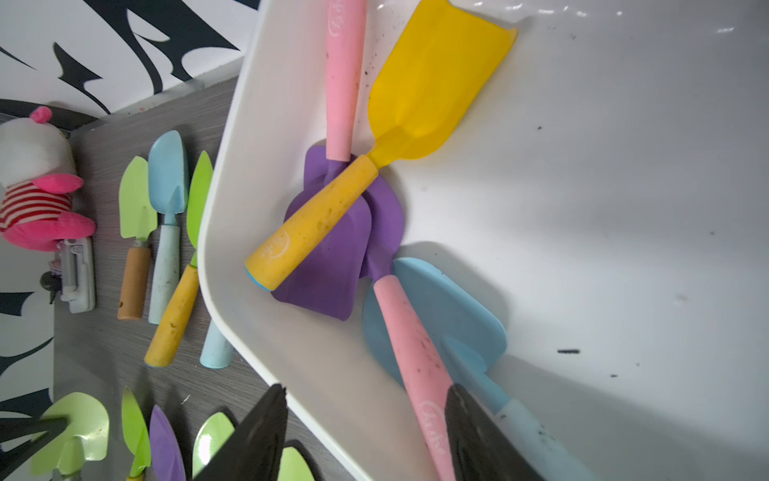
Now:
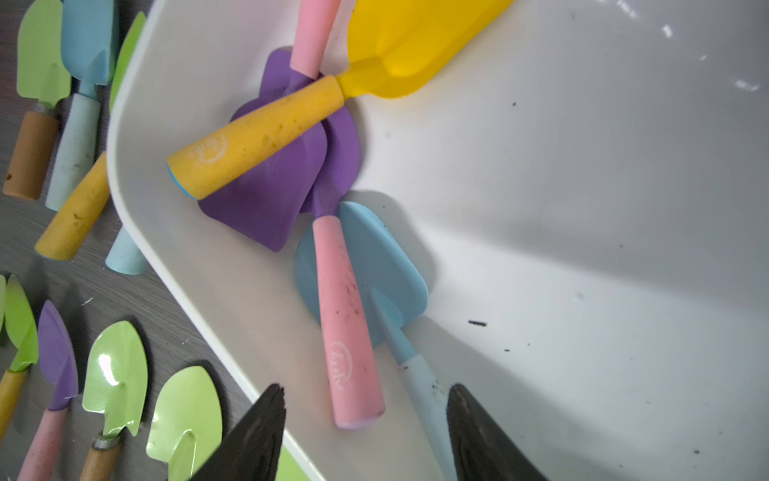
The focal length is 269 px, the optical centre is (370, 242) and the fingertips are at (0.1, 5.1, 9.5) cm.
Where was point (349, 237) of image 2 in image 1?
[410, 291]
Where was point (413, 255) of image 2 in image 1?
[478, 294]
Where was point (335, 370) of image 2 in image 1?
[431, 432]
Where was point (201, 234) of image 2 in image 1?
[277, 319]
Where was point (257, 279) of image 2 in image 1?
[333, 351]
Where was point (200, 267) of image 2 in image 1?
[284, 351]
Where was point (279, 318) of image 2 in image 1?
[361, 385]
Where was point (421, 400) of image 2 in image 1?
[532, 450]
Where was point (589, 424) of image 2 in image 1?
out of view
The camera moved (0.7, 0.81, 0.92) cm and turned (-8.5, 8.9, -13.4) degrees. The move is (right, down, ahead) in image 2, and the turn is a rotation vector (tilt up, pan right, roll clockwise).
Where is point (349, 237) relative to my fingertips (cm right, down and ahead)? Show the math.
Same point in image 1: (410, 291)
Lens distortion: small, but non-square pixels can throw off triangulation
Estimated depth ~ 16.9 cm
Right of the camera = (x - centre x) * depth / focal length = (349 - 370) * 16.9 / 269 = -1.3 cm
Down from the camera = (y - centre y) * depth / focal length = (237 - 242) * 16.9 / 269 = -0.3 cm
Offset = (right, down, depth) - fingertips = (-1.3, -0.3, 16.9) - (0.1, 5.1, 9.5) = (-1.4, -5.4, 7.4) cm
Between the fingers? no
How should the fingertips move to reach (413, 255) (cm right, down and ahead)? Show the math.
Same point in image 1: (478, 294)
Lens distortion: small, but non-square pixels can throw off triangulation
Estimated depth ~ 16.3 cm
Right of the camera = (x - centre x) * depth / focal length = (413 - 370) * 16.3 / 269 = 2.6 cm
Down from the camera = (y - centre y) * depth / focal length = (255 - 242) * 16.3 / 269 = 0.8 cm
Offset = (right, down, depth) - fingertips = (2.6, 0.8, 16.3) - (0.1, 5.1, 9.5) = (2.5, -4.3, 6.8) cm
Between the fingers? no
